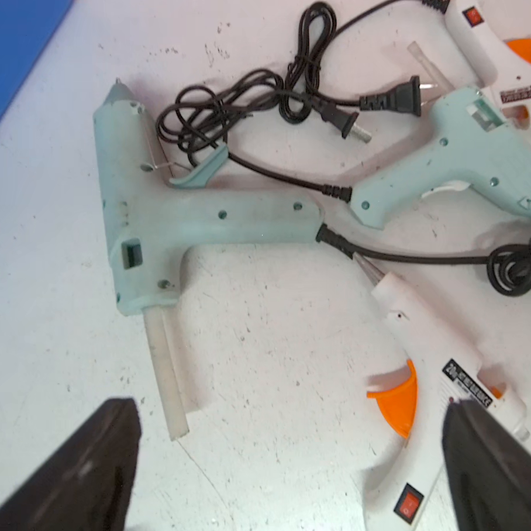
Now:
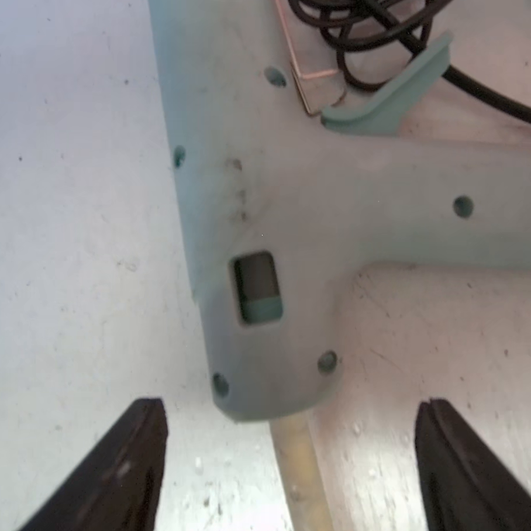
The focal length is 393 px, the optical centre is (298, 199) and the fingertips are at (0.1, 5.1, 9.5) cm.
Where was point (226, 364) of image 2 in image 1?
[119, 287]
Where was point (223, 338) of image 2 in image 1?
[118, 276]
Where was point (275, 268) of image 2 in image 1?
[140, 244]
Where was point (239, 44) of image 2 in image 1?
[128, 155]
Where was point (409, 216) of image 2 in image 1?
[199, 220]
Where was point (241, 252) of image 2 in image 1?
[126, 239]
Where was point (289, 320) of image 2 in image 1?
[145, 265]
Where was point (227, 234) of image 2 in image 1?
[119, 232]
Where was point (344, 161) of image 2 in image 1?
[173, 200]
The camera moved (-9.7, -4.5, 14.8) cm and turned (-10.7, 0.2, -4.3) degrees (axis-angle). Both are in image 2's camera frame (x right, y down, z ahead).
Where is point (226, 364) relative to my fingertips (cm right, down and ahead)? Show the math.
Match in image 1: (119, 287)
Lens distortion: small
With the camera's turn undone = (119, 287) rotated by (10.7, -0.2, 4.3) degrees = (118, 199)
Shift in y = 199 - 364 = -165 px
Pixels from centre = 199 - 199 = 0 px
Depth = (focal length · move down - pixels from centre · move ahead) / shift = (393 · (-4.5) - 0 · 14.8) / (-165) = (-1768.5 - 0) / (-165) = -1768.5 / (-165) = 10.7 cm
Right of the camera ≈ -1.9 cm
Down from the camera ≈ 4.2 cm
From the fingertips = (right, down, depth) - fingertips = (-1.9, 4.2, 10.7) - (0.1, 5.1, 9.5) = (-2.0, -0.9, 1.2) cm
Between the fingers? maybe
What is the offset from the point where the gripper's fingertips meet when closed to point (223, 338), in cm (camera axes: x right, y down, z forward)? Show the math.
Match in image 1: (118, 276)
Lens distortion: small
With the camera's turn undone = (118, 276) rotated by (10.7, -0.2, 4.3) degrees = (117, 188)
Shift in y = 188 - 338 = -150 px
Pixels from centre = 188 - 199 = -11 px
Depth = (focal length · move down - pixels from centre · move ahead) / shift = (393 · (-4.5) - (-11) · 14.8) / (-150) = (-1768.5 - (-162.8)) / (-150) = -1605.7 / (-150) = 10.7 cm
Right of the camera ≈ -2.0 cm
Down from the camera ≈ 3.5 cm
From the fingertips = (right, down, depth) - fingertips = (-2.0, 3.5, 10.7) - (0.1, 5.1, 9.5) = (-2.1, -1.6, 1.2) cm
Between the fingers? no
